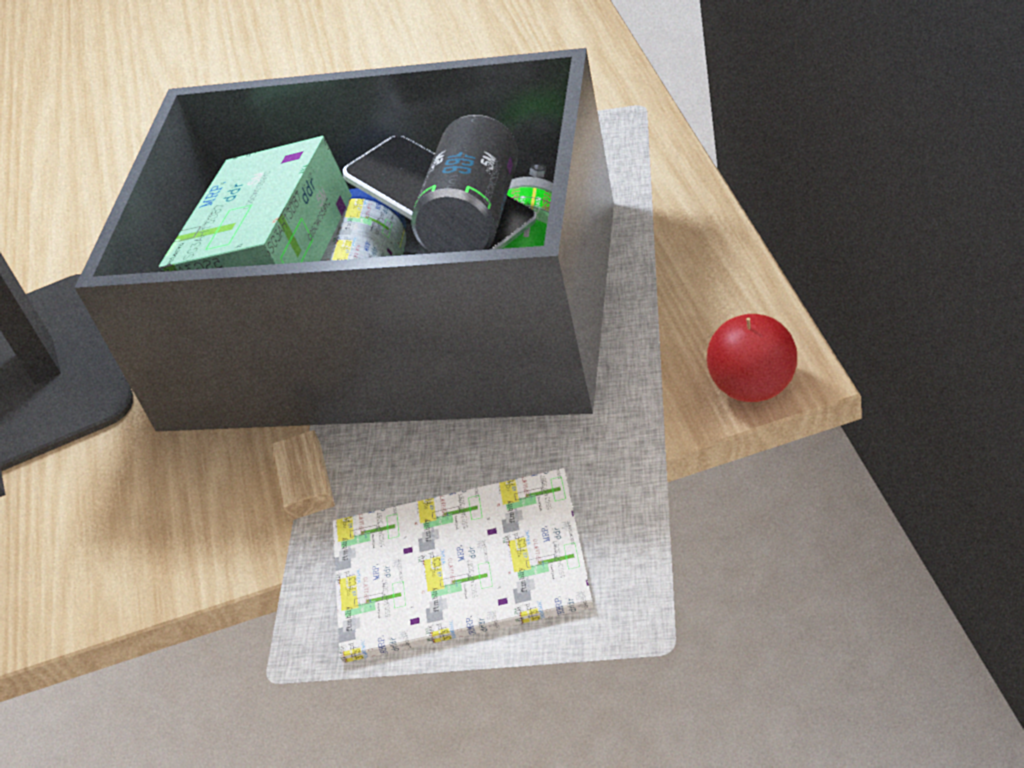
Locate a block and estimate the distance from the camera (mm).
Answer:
(302, 475), 1104 mm

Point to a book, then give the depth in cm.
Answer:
(458, 566), 102.6 cm

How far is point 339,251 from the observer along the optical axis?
118.7 cm

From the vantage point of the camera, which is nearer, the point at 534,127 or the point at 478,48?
the point at 534,127

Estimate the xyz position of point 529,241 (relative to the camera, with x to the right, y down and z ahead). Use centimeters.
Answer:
(1.4, -11.8, 115.4)

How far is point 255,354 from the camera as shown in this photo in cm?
111.1

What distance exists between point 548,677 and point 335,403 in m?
1.015

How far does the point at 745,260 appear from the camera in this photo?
1206mm

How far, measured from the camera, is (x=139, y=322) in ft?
3.606

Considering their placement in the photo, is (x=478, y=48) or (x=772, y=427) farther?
(x=478, y=48)

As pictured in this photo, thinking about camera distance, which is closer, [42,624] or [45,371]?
[42,624]

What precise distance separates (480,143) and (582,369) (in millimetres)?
199

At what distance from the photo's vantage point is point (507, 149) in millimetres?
1130

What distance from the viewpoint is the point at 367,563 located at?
1.044 metres

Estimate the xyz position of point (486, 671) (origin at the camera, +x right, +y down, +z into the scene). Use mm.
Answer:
(-38, 428, 2076)

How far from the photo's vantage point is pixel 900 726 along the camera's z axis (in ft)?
6.207

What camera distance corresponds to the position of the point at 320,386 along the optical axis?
113.1 cm

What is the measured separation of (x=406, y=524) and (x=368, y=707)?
108.4 cm

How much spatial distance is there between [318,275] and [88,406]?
0.309 meters
